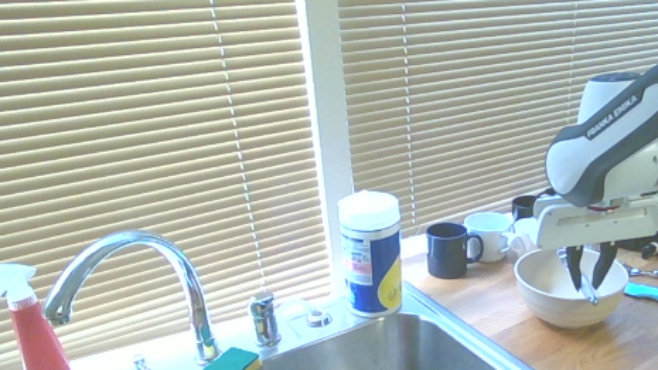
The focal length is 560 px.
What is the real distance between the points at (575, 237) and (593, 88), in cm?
22.5
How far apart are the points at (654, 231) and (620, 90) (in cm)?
25.6
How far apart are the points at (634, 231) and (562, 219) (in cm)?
12.0
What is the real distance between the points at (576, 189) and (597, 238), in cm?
22.5
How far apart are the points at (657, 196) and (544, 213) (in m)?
0.162
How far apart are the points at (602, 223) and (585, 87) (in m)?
0.207
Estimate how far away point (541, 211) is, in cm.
81.5
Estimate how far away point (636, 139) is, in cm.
55.8
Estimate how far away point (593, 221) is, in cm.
83.1
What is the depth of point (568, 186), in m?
0.661
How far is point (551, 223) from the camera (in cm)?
82.4
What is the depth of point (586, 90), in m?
0.739
